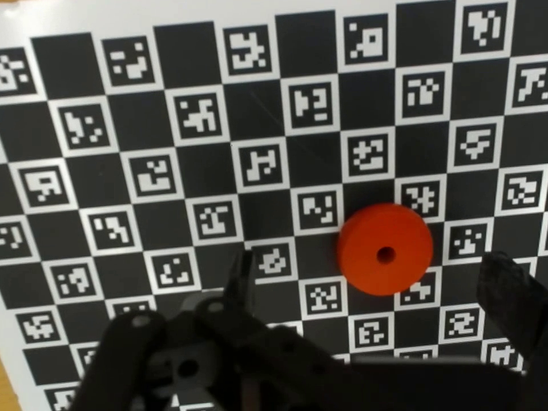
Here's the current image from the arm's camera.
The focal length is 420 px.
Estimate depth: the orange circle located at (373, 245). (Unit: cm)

15.6cm

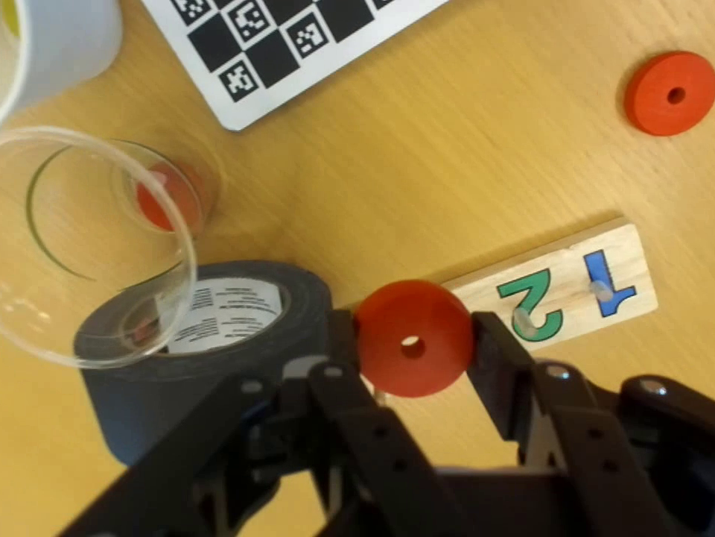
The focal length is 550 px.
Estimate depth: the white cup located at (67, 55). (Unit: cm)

20.1cm

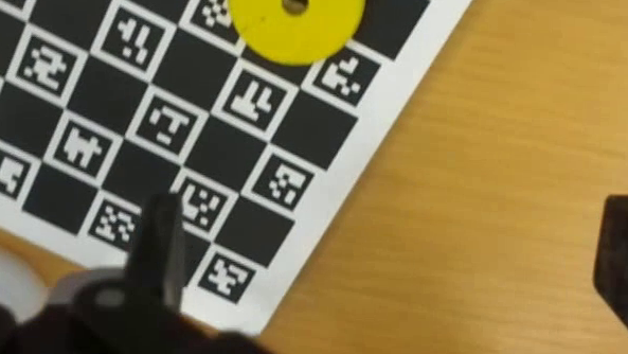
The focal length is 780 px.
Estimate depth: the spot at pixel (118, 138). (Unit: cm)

23.5cm

